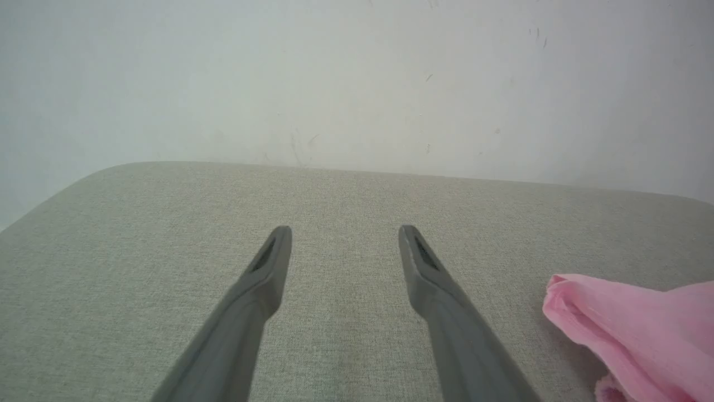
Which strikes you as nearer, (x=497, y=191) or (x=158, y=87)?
(x=497, y=191)

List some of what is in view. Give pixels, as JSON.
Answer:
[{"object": "garment", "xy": [630, 330]}]

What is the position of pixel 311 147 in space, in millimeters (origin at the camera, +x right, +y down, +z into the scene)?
(-87, -92, 551)

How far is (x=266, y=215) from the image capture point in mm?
295

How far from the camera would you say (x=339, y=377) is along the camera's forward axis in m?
0.162

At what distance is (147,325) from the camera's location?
0.598ft

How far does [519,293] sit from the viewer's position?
220mm

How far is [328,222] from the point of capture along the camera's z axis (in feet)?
0.940

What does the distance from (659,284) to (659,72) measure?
1.514ft

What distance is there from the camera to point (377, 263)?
239mm

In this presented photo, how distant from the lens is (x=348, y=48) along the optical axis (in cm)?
45.3

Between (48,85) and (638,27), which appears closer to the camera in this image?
(638,27)

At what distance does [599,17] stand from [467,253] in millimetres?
476

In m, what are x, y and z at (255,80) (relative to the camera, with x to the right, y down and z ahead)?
(-0.174, -0.197, 0.482)

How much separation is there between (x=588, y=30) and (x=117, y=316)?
0.697 metres

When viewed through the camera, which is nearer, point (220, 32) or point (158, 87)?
point (220, 32)

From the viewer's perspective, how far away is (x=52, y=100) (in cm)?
49.4

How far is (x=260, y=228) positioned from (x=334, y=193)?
0.105 metres
